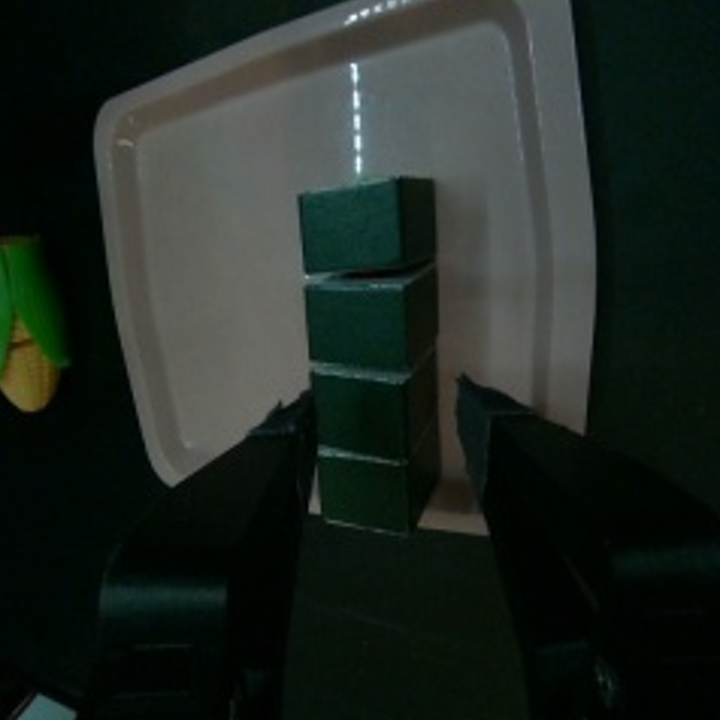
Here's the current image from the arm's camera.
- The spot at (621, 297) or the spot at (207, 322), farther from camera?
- The spot at (207, 322).
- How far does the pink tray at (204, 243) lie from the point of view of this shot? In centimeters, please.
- About 24.8 cm.
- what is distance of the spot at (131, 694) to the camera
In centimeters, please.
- About 6.8 cm.
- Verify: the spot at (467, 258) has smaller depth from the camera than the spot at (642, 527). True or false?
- False.
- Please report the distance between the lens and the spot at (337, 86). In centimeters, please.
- About 19.6 cm.
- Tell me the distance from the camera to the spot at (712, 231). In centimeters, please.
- About 14.6 cm.
